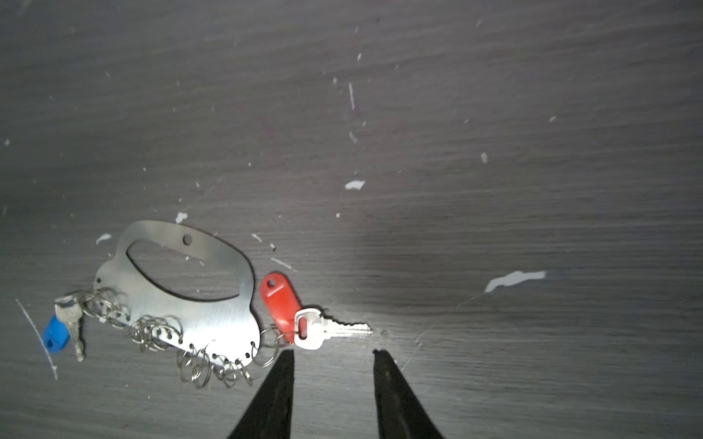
how far is the blue tag at [56, 335] off the gripper centerline, left or right in cm? Roughly is fine. Say it as you would aloud. -> twenty-four centimetres left
Along the tool's pointing axis, how far past the tip is the blue tag at [56, 335] in cm? Roughly is fine. Say it as you would aloud. -> nine centimetres
Is the red tag at [280, 304] beyond where the jaws end up after a 10 centimetres advance along their pointing direction? -> nope
Is the red tag at [280, 304] left or right of the gripper, and by how much in cm? Roughly is fine. Say it as you would aloud. -> four centimetres left
